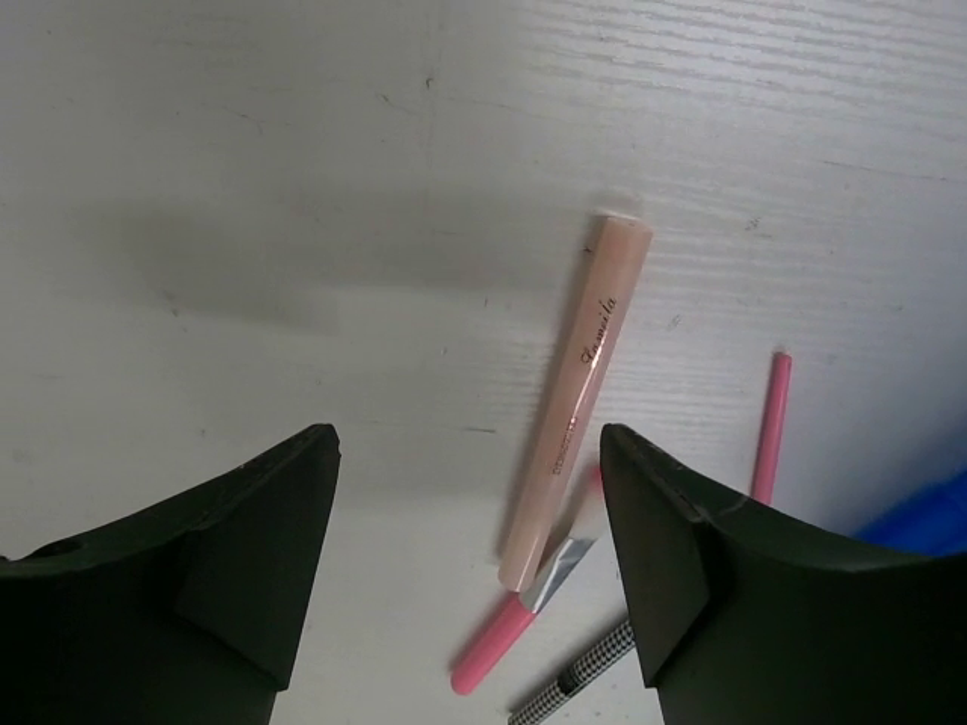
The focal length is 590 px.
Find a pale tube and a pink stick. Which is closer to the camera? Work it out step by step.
Pale tube: at (623, 242), depth: about 15.6 cm
Pink stick: at (766, 461), depth: about 19.2 cm
Comparison: 15.6 < 19.2
Answer: pale tube
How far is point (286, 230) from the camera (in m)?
0.157
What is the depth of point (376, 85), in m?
0.140
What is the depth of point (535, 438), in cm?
18.9
